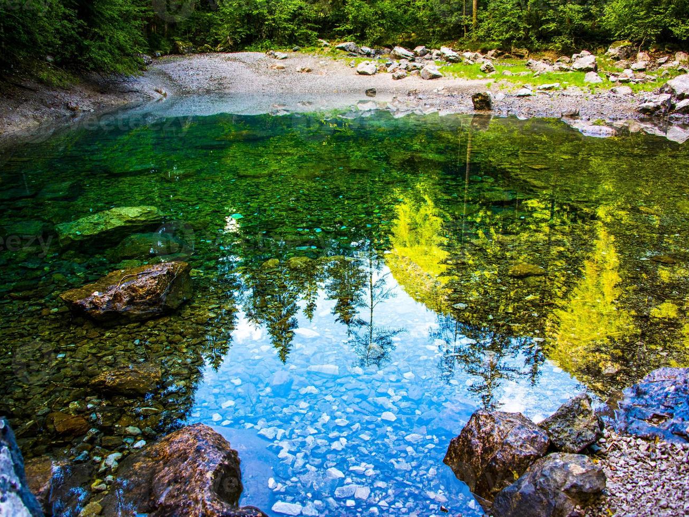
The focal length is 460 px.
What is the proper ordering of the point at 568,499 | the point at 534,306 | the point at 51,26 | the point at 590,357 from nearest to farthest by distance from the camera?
the point at 568,499 → the point at 590,357 → the point at 534,306 → the point at 51,26

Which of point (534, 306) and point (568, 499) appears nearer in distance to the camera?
point (568, 499)

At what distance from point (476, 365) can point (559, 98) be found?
21594mm

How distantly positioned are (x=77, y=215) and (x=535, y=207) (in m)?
8.85

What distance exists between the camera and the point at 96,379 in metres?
4.16

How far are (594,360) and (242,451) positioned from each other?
11.1 ft

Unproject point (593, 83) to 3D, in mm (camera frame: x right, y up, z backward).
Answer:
(12312, 8630, -22456)

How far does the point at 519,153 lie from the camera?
536 inches

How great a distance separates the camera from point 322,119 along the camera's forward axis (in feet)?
67.9

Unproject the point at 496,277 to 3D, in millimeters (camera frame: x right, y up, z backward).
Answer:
(2060, -253, -6184)

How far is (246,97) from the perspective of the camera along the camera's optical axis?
1085 inches

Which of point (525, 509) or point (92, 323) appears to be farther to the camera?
point (92, 323)

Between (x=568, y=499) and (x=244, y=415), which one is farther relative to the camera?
(x=244, y=415)

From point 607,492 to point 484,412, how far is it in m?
0.91

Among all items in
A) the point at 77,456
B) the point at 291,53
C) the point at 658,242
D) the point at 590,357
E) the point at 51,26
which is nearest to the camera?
the point at 77,456

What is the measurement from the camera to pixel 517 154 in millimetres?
13412

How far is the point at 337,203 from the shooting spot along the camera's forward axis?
9518 mm

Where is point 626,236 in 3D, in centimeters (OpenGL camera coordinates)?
(459, 36, -741)

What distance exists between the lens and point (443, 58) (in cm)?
3108

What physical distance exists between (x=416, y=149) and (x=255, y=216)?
7.49 meters

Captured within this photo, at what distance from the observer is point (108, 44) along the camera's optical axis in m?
21.4

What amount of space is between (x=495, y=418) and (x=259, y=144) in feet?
44.5

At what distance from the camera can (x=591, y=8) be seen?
1140 inches
